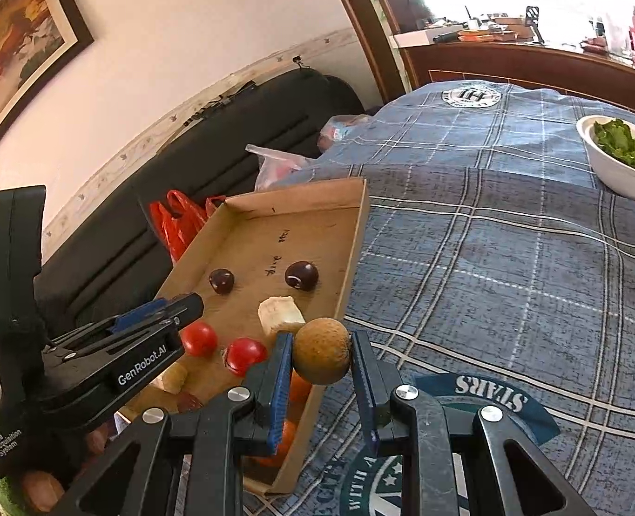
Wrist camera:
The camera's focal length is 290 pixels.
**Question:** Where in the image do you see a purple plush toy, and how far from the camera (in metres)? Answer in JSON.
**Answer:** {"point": null, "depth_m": null}

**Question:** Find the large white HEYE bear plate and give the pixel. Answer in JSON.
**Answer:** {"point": null}

**Question:** Seen from the camera, which is farther off, the point at (x=374, y=216) or the point at (x=195, y=150)? Answer in JSON.
**Answer:** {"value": "point at (x=195, y=150)"}

**Question:** At which pixel can you see the round tan fruit, and how far away, in metres? Answer in JSON.
**Answer:** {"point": [322, 356], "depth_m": 0.104}

